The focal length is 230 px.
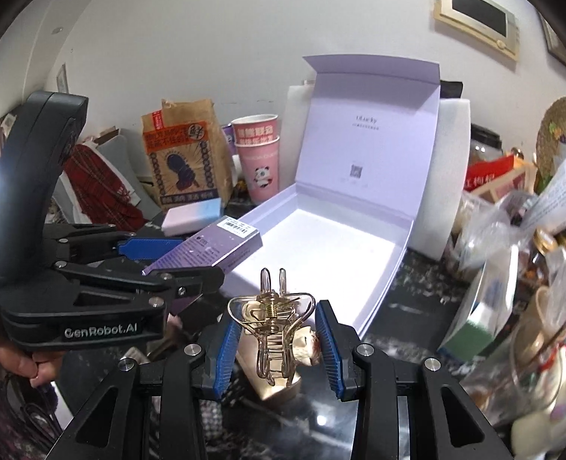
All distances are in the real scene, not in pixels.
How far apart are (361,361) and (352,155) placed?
0.343 metres

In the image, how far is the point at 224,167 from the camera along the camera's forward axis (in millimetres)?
473

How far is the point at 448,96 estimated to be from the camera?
239mm

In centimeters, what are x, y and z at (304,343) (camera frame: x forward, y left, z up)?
(9.5, -1.0, -5.1)

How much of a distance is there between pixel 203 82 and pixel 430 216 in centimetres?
78.3

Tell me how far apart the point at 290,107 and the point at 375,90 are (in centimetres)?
17.3

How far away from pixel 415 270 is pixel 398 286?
0.159 feet

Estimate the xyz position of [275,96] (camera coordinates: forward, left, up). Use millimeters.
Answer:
(591, 21, 391)

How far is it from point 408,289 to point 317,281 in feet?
0.430

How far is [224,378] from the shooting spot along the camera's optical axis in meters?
0.066

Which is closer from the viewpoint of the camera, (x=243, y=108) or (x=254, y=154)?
(x=254, y=154)

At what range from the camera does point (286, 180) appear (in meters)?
0.469

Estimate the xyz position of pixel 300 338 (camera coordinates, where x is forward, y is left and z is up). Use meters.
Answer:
(0.097, -0.008, -0.049)

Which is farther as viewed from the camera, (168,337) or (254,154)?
(254,154)

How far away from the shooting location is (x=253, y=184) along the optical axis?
1.508 feet

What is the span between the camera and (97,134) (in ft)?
3.573

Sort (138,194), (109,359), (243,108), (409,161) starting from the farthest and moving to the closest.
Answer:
(138,194) → (243,108) → (409,161) → (109,359)

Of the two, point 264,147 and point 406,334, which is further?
point 264,147

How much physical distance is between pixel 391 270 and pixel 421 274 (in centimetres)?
5.2

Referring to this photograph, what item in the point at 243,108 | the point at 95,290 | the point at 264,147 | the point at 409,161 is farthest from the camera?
the point at 243,108

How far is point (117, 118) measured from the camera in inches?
36.97

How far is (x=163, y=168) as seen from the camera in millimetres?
426

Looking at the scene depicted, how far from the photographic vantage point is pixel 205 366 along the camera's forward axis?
6.5 cm
